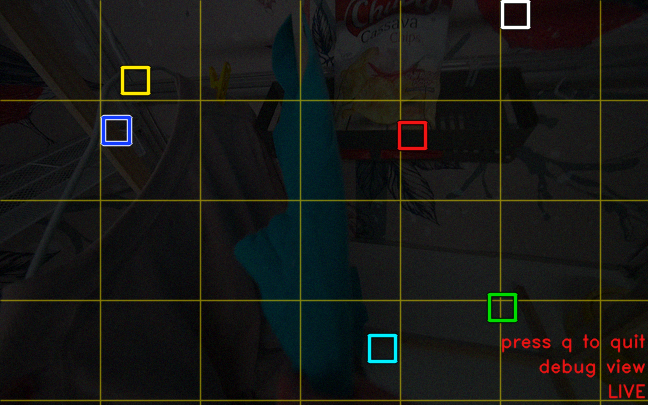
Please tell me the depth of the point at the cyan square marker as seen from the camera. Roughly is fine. roughly 454 millimeters
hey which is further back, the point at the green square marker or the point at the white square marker the point at the green square marker
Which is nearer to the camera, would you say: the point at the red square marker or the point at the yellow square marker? the point at the red square marker
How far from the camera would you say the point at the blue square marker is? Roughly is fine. roughly 252 millimeters
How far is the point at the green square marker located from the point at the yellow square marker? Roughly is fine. roughly 964 millimeters
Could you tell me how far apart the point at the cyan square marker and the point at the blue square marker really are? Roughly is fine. roughly 532 millimeters
